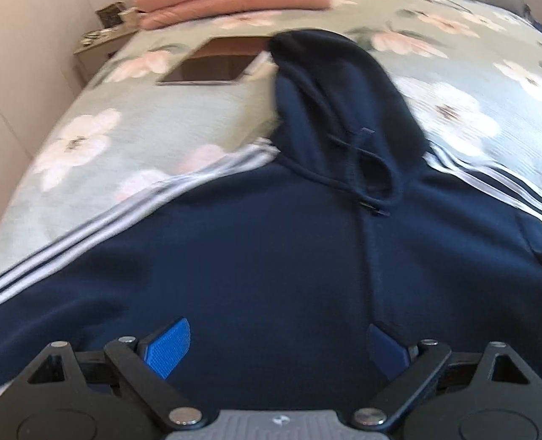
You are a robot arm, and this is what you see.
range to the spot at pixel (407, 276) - 249 mm
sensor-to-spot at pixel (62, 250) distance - 306 mm
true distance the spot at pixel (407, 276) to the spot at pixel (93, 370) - 243 mm
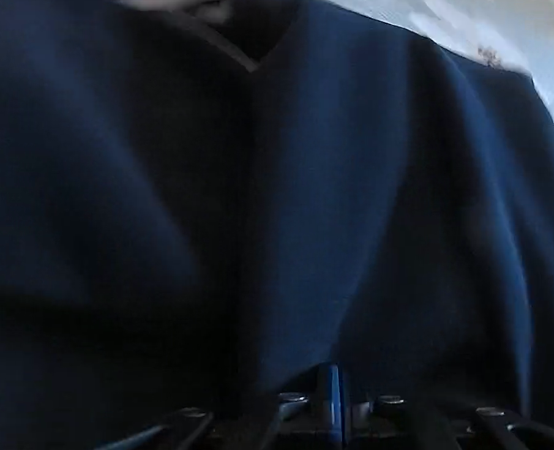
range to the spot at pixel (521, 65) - 497 mm
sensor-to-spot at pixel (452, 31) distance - 462 mm
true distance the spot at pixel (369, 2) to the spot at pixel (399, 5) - 48 mm
